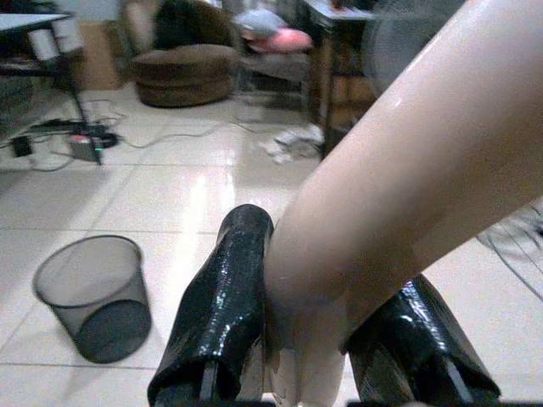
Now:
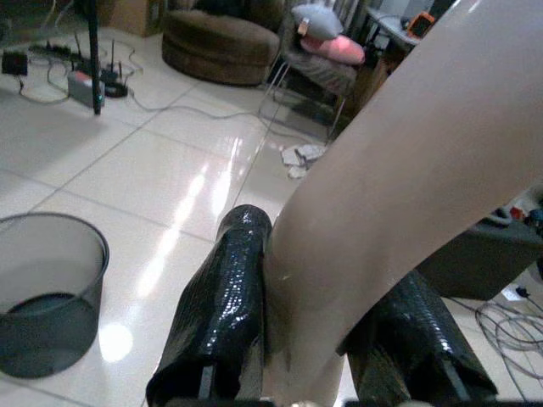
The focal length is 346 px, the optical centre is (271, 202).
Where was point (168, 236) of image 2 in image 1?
[188, 239]
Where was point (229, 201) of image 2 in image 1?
[230, 199]
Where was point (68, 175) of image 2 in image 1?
[93, 218]
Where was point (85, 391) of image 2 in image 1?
[158, 364]
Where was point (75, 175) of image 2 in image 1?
[99, 216]
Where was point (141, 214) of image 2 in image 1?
[160, 229]
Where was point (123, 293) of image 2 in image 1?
[164, 291]
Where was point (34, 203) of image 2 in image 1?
hidden
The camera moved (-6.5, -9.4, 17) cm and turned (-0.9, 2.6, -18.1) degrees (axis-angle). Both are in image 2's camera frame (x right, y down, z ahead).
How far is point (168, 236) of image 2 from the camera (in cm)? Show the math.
Match in image 1: (188, 239)
Lens distortion: small
With the camera's turn undone = (188, 239) rotated by (0.9, -2.6, 18.1) degrees = (165, 204)
Disparity in y = 204 - 236 = -32 px
Pixels from centre = 204 - 202 = 2 px
Depth = (focal length * move down - pixels from centre * move ahead) / disparity = (346 * (-9.4) - 2 * 17) / (-32) = (-3252.4 - 34) / (-32) = -3286.4 / (-32) = 102.7 cm
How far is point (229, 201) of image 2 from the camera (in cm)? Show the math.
Match in image 1: (230, 199)
Lens distortion: small
With the camera's turn undone = (230, 199) rotated by (0.9, -2.6, 18.1) degrees = (218, 178)
Disparity in y = 178 - 201 = -23 px
Pixels from centre = 178 - 202 = -24 px
Depth = (focal length * move down - pixels from centre * move ahead) / disparity = (346 * (-9.4) - (-24) * 17) / (-23) = (-3252.4 - (-408)) / (-23) = -2844.4 / (-23) = 123.7 cm
